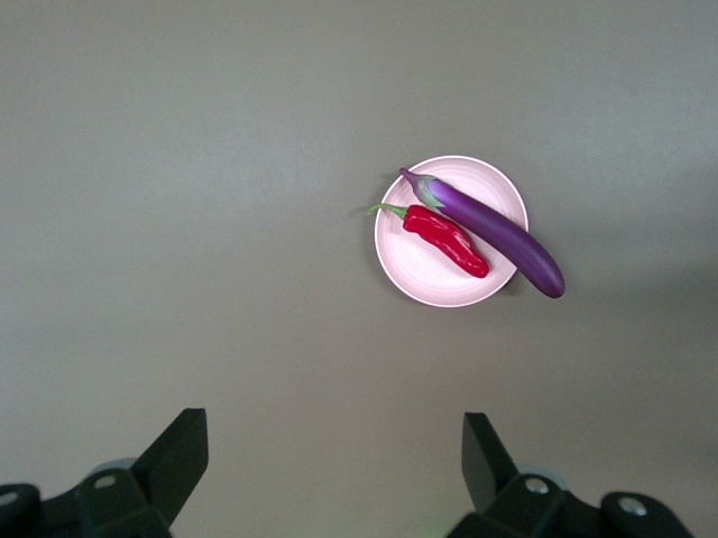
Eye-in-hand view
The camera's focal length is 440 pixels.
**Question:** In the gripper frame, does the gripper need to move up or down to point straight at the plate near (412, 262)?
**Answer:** up

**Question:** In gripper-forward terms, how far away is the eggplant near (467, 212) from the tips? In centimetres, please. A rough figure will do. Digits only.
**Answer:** 38

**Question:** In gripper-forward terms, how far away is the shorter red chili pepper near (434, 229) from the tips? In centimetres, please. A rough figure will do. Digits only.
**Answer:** 40

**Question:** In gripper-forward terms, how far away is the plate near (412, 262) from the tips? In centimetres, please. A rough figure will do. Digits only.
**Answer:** 44

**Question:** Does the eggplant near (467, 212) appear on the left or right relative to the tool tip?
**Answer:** right

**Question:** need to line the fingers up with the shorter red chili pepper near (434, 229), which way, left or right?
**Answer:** right

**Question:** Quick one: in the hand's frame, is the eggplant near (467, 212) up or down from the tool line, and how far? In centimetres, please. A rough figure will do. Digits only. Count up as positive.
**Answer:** 10

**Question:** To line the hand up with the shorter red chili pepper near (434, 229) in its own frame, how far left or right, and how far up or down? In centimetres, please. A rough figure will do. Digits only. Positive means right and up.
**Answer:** [10, 8]

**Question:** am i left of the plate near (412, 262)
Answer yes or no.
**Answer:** Yes.

